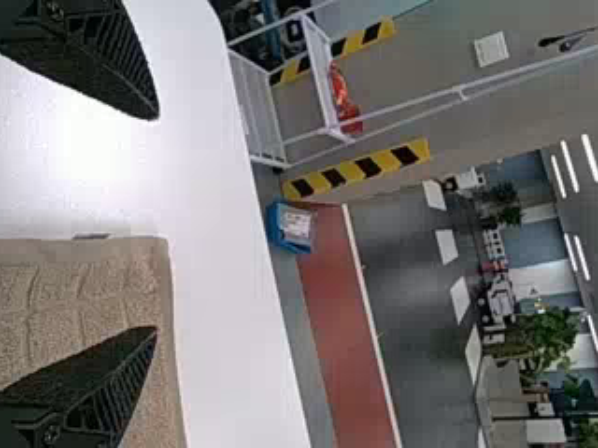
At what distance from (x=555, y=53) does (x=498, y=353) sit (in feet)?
23.577

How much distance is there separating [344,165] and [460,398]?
417.3cm

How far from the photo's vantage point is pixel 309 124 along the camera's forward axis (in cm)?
212.4

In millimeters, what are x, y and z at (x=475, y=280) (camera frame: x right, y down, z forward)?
(3991, 1286, 8938)

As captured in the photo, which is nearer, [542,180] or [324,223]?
[324,223]

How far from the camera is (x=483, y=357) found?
23.785ft

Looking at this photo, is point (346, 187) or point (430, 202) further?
point (430, 202)

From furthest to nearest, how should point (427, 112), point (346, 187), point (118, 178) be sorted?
point (346, 187) > point (427, 112) > point (118, 178)

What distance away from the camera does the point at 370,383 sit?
8.867ft

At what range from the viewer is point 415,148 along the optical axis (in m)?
1.862

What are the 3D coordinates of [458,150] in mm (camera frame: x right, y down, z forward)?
(765, -353, 1895)

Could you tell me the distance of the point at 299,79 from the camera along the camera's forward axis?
213.8cm

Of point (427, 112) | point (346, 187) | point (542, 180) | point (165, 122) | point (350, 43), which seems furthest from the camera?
point (542, 180)

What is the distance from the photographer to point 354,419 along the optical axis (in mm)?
2353

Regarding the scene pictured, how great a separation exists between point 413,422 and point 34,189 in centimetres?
358.0

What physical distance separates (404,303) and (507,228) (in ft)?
34.715

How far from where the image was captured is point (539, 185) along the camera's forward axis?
12122 millimetres

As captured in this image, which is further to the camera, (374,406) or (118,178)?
(374,406)

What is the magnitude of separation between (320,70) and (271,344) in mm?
1581

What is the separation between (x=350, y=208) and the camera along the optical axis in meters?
3.169

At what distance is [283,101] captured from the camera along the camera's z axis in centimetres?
219.2

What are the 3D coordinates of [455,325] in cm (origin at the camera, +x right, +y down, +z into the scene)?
(225.9, 147.3, 574.1)

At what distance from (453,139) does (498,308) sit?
7.685 m
